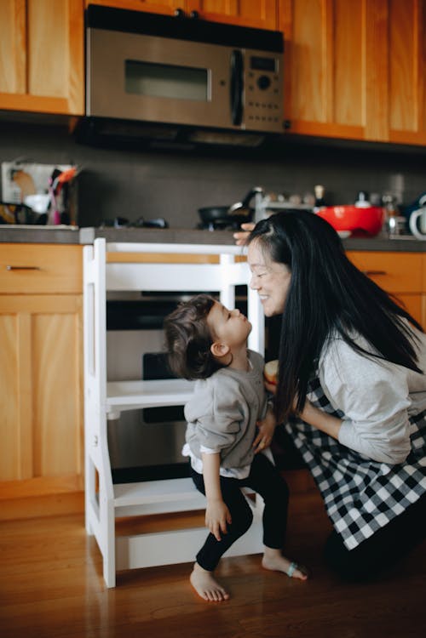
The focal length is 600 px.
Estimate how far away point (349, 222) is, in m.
2.38
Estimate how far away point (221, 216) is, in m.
2.31
